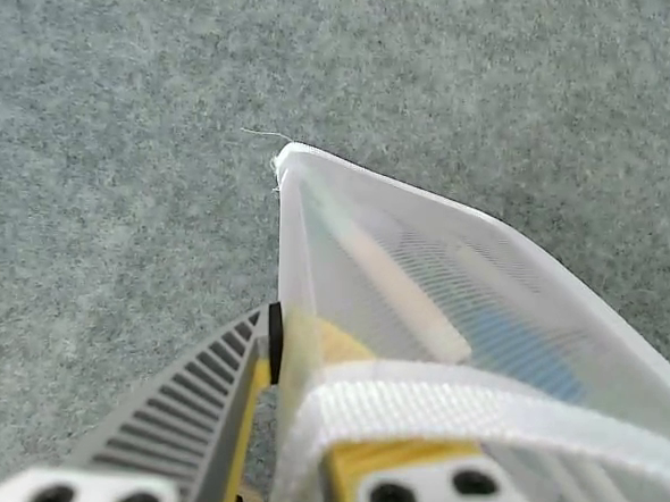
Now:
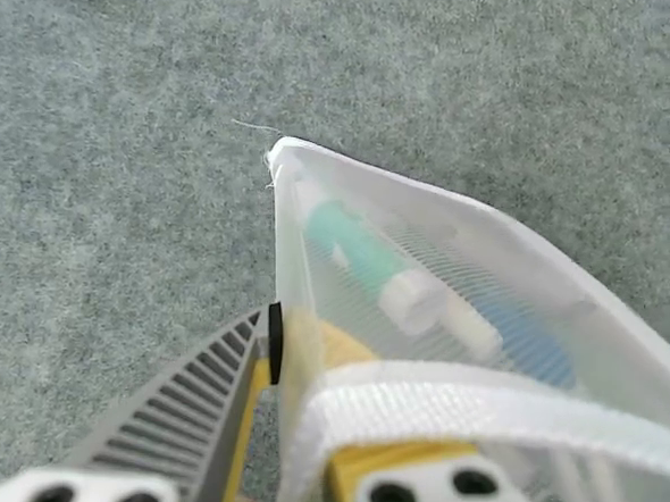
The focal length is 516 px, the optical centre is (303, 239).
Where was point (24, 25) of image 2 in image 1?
[85, 1]
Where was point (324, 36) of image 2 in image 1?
[379, 42]
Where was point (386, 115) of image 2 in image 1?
[433, 126]
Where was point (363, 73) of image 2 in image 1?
[414, 82]
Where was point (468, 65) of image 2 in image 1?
[518, 84]
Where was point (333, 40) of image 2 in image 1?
[388, 46]
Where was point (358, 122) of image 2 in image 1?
[404, 130]
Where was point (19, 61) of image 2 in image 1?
[78, 37]
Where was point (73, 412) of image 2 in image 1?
[96, 390]
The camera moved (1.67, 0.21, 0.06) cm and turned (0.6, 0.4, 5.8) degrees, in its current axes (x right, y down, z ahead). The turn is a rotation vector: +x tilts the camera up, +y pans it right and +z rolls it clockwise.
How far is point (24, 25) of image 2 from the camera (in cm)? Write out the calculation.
Match in image 1: (85, 1)
Lens distortion: small
Without the rotation = (85, 1) rotated by (-0.6, -0.4, -5.8) degrees = (59, 30)
Shift in x = 59 - 24 = 35 px
Pixels from centre = 59 - 303 = -244 px
Depth = (focal length * move right - pixels from centre * move ahead) / shift = (516 * 1.67 - (-244) * 0.06) / 35 = (861.72 - (-14.64)) / 35 = 876.36 / 35 = 25.0 cm
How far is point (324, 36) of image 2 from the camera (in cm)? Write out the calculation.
Match in image 1: (379, 42)
Lens distortion: small
Without the rotation = (379, 42) rotated by (-0.6, -0.4, -5.8) degrees = (355, 42)
Shift in x = 355 - 324 = 31 px
Pixels from centre = 355 - 303 = 52 px
Depth = (focal length * move right - pixels from centre * move ahead) / shift = (516 * 1.67 - 52 * 0.06) / 31 = (861.72 - 3.12) / 31 = 858.6 / 31 = 27.7 cm
